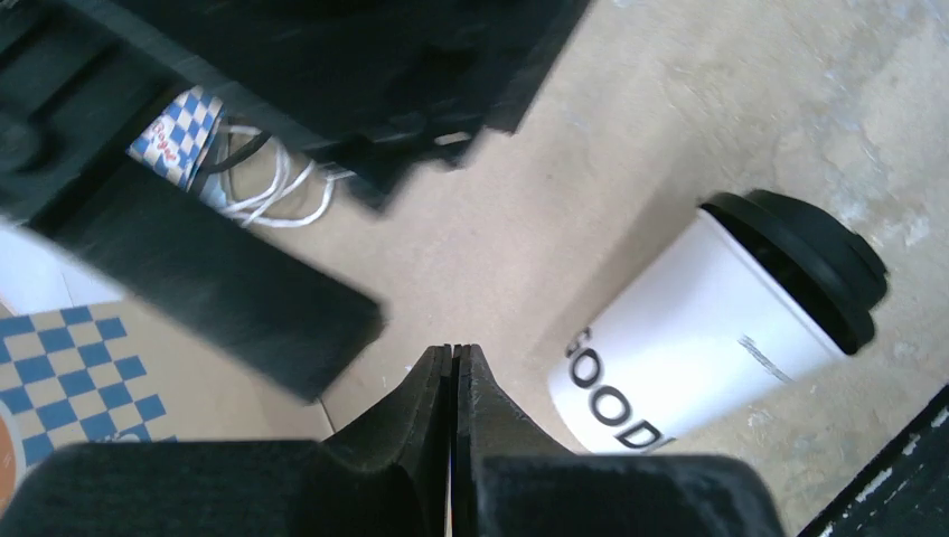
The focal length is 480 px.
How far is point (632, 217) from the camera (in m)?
0.273
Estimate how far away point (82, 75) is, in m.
0.080
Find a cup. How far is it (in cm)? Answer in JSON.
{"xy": [742, 312], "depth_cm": 18.7}
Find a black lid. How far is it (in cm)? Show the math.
Pixel: (818, 257)
Opposite edges: (778, 280), (837, 221)
Size in pixels = √((837 − 778)² + (280 − 221)²) = 83 px
Real size ≈ 3.2 cm
Distance = focal length × real size ÷ size in pixels = 480 × 3.2 ÷ 83 = 18.5 cm
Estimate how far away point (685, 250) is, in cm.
21.3
